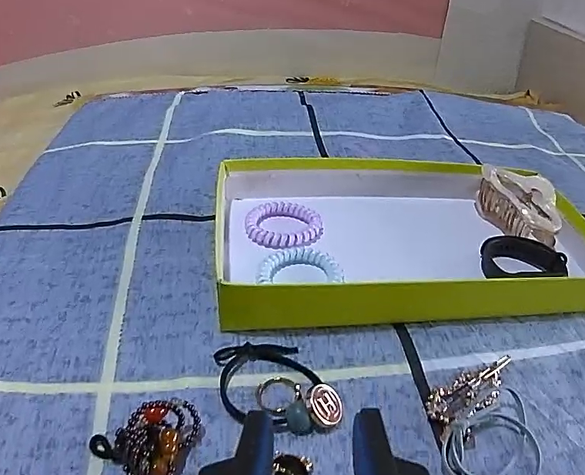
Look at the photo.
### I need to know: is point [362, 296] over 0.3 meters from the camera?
No

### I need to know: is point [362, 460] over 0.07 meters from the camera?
Yes

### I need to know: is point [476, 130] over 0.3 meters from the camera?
Yes

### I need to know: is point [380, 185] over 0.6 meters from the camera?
No

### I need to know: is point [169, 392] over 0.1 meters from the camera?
Yes

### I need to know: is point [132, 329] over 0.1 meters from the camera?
Yes

